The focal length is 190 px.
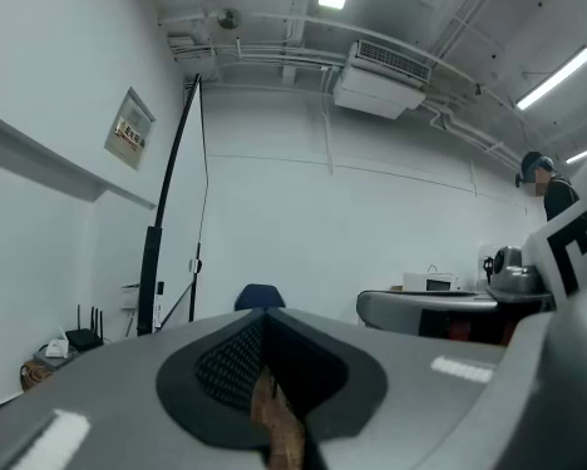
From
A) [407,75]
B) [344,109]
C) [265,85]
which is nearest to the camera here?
[407,75]

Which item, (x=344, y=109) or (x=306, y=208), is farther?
(x=344, y=109)

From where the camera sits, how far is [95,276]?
3.106 ft

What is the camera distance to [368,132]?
234.0 cm

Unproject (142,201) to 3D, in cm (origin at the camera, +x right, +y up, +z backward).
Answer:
(-143.6, 30.5, -144.6)

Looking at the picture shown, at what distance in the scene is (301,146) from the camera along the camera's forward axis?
6.970 ft

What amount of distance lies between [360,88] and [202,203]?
2160mm

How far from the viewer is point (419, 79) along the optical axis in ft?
5.176

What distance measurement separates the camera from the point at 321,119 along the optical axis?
2219 mm

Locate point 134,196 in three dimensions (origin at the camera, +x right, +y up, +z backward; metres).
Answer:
(-1.385, 0.324, -1.294)

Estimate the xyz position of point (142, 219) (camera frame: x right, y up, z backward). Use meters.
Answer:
(-1.499, 0.127, -1.529)

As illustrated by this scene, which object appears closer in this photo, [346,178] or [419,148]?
[346,178]

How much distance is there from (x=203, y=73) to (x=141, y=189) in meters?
1.632

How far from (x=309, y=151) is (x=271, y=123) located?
1.923 ft

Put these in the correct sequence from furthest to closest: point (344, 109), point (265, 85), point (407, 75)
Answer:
point (344, 109) → point (265, 85) → point (407, 75)

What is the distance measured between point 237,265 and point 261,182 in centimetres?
92.8

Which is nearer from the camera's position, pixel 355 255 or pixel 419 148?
pixel 355 255

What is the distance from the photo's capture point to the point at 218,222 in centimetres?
186.0

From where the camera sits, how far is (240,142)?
198.8cm

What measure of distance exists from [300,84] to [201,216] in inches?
87.66

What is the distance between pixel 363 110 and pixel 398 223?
60.45 inches

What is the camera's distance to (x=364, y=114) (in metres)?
2.374

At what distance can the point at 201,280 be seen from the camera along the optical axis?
1.762 metres
